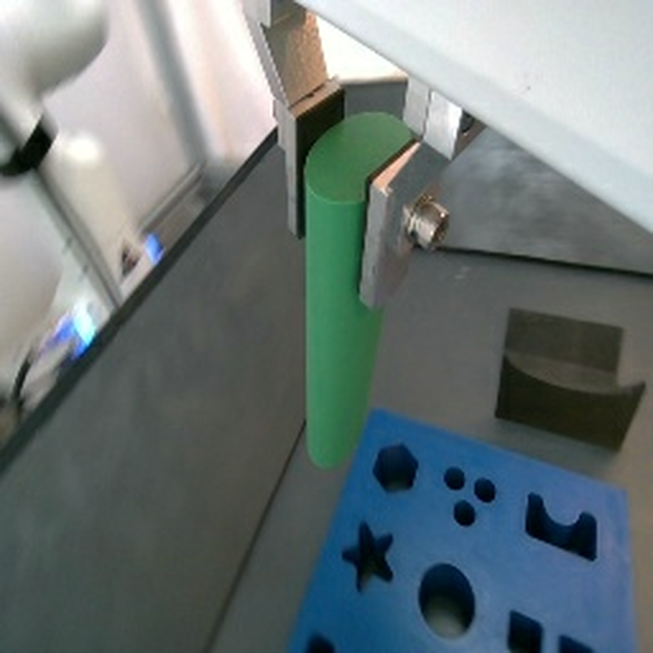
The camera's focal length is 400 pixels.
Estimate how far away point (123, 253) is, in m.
0.567
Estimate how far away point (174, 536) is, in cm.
37.5
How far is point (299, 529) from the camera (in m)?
0.420
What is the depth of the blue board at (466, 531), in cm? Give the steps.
Actual span ~ 24.1 cm
Edge pixels: (330, 531), (628, 531)
Span in the image = 628 - 330 = 298 px
Depth = focal length * actual span / span in the image = 400 * 24.1 / 298 = 32.3 cm
